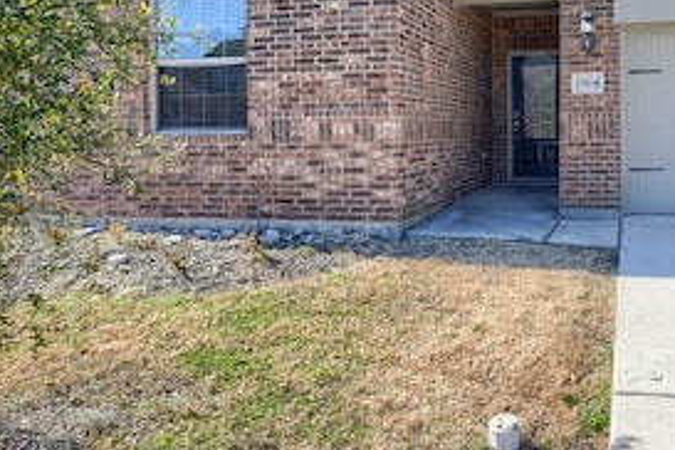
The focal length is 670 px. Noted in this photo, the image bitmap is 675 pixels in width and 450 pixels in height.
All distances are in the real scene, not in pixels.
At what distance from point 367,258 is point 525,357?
2.68 meters

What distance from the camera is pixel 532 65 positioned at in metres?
10.3

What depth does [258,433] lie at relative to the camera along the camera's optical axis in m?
3.40

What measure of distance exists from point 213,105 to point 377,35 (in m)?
2.03

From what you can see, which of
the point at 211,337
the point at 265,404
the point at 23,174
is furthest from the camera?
the point at 211,337

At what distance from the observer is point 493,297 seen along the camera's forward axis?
16.2ft

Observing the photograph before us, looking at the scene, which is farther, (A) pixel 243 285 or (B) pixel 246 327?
(A) pixel 243 285

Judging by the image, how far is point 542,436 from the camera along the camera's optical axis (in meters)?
3.05

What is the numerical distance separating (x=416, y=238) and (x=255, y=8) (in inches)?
115

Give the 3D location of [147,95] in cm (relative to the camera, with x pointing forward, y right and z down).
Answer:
(792, -196, -145)

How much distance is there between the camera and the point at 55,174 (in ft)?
10.4

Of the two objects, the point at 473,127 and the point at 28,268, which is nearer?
the point at 28,268

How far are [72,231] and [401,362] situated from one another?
5.88 feet

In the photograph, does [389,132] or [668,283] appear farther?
[389,132]

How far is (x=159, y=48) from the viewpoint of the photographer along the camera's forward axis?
3.59 m

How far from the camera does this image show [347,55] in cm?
691

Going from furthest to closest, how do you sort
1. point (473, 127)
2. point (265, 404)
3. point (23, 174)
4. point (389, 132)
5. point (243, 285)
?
point (473, 127), point (389, 132), point (243, 285), point (265, 404), point (23, 174)

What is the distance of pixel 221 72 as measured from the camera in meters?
7.67

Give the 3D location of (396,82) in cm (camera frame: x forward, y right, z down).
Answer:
(683, 61, -145)

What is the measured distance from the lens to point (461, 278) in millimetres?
5510

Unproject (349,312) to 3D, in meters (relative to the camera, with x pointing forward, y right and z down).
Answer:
(4.91, 0.13, 0.58)

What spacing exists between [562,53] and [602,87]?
0.64 m

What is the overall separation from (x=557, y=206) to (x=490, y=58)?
10.4 feet
